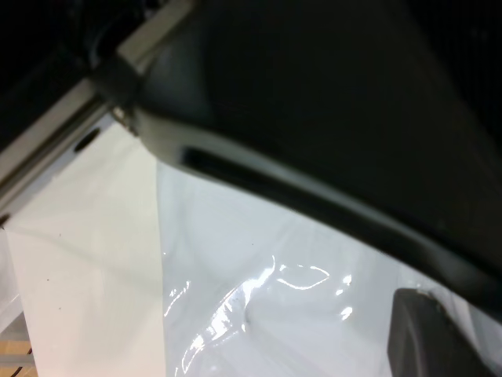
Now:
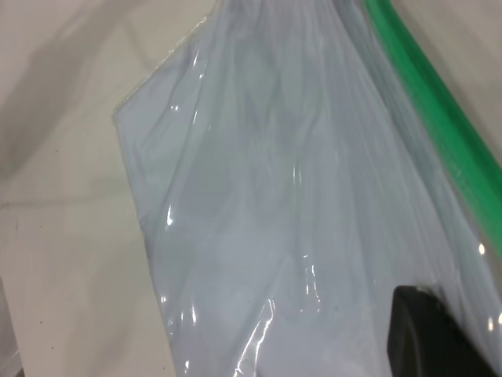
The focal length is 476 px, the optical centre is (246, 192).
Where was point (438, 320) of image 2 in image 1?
on the gripper
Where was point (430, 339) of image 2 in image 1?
on the gripper
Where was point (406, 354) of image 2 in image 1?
on the gripper
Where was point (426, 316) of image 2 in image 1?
on the gripper
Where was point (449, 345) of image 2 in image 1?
on the gripper
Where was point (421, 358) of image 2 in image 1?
on the gripper
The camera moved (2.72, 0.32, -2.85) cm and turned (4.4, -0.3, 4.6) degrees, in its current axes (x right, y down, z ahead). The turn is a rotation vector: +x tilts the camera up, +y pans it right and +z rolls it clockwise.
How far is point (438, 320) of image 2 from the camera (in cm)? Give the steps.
In image 1: it moves with the camera, so can't triangulate
Estimated depth ~ 10.5 cm
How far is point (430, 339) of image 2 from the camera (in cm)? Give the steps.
In image 1: it moves with the camera, so can't triangulate
Estimated depth ~ 9.8 cm
